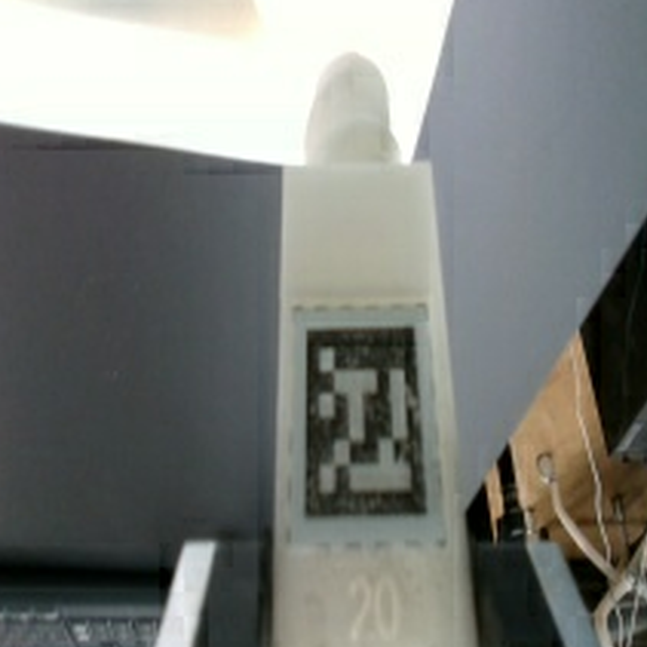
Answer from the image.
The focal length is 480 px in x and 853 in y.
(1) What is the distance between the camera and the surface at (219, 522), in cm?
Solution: 41.7 cm.
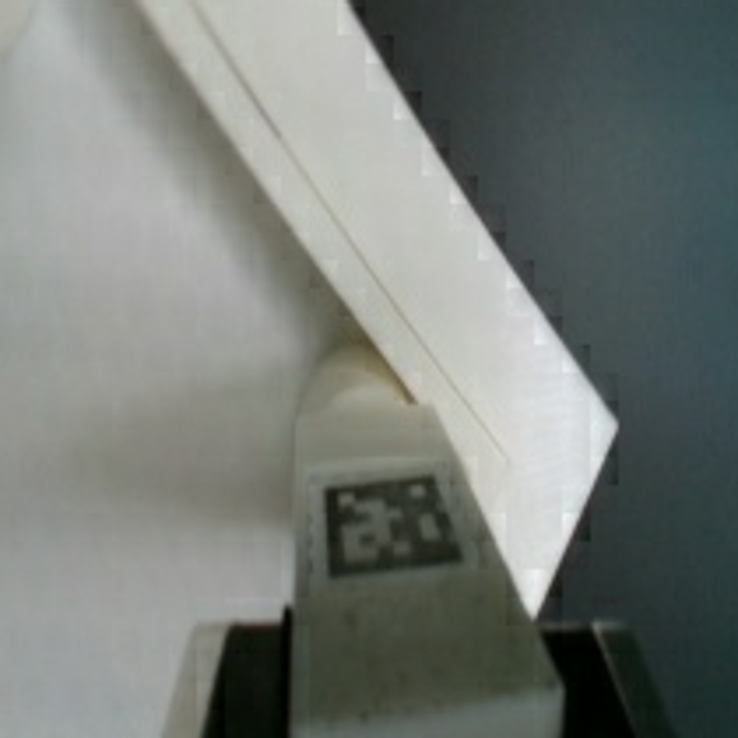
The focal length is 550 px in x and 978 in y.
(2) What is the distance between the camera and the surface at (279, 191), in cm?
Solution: 11.8 cm.
